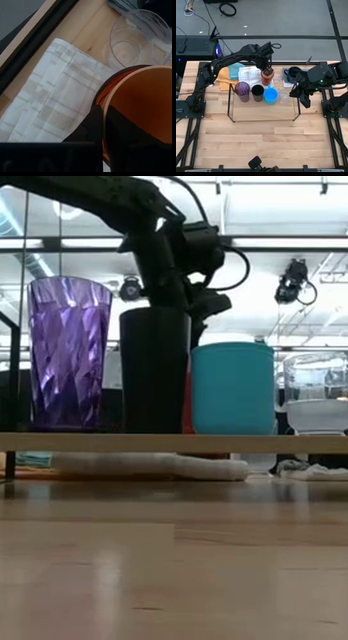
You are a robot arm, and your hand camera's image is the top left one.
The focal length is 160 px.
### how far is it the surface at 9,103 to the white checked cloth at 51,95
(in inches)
3.4 inches

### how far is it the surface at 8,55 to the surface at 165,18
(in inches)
9.5 inches

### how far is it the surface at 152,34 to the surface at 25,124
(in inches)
9.0 inches

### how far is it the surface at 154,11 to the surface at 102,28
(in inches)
3.2 inches

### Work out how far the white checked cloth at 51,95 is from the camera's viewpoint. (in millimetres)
207 millimetres

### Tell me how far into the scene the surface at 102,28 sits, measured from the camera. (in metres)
0.252 metres

